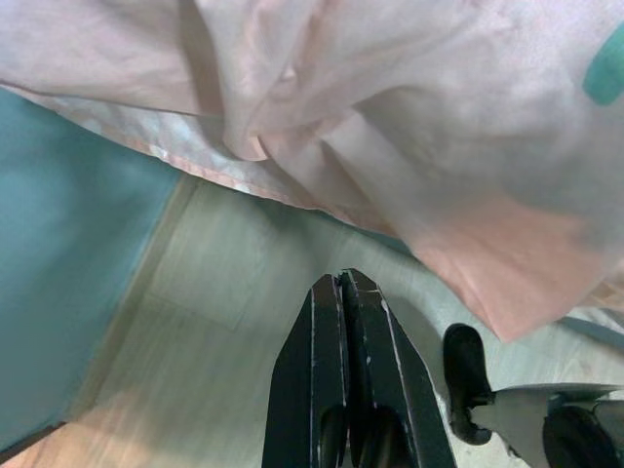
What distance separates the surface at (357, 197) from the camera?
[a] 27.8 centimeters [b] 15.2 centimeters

a

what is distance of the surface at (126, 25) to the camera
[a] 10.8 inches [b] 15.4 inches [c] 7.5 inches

c

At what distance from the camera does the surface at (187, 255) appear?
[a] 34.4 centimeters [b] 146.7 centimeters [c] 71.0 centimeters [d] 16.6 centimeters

c

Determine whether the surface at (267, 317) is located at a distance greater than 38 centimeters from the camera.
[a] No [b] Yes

b

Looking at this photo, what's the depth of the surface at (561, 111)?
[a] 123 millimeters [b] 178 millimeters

b

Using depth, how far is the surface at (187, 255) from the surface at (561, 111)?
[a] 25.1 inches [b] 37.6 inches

a

